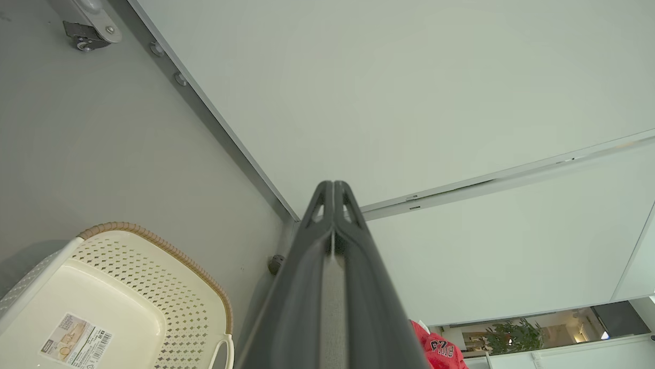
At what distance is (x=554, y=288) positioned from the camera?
1.151 metres

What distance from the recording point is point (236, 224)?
75.6 cm

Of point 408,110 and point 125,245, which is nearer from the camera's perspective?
point 125,245

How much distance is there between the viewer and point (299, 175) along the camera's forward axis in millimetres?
823

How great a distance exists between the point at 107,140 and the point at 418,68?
2.183 ft

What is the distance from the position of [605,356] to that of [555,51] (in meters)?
3.994

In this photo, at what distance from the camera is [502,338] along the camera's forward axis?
410.5 cm

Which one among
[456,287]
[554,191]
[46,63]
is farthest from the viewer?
[456,287]

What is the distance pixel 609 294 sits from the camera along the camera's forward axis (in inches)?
45.61

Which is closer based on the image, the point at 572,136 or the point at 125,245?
the point at 125,245

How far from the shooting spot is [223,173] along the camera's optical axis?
764 millimetres

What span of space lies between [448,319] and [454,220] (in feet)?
2.613

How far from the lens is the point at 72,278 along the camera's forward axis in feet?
1.235

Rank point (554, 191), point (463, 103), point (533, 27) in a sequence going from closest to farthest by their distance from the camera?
1. point (533, 27)
2. point (463, 103)
3. point (554, 191)

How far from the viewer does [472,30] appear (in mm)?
525

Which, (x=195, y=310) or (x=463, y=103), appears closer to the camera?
(x=195, y=310)

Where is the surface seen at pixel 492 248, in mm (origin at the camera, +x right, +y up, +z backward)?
(623, -242, -990)

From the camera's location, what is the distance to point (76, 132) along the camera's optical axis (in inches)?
17.26

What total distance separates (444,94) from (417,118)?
84 mm

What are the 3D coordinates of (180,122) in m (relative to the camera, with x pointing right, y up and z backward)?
(-0.378, 0.160, -0.662)

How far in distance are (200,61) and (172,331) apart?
581 mm

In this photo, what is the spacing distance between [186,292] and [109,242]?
0.525 ft

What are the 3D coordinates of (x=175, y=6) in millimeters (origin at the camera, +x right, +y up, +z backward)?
(-325, 381, -530)
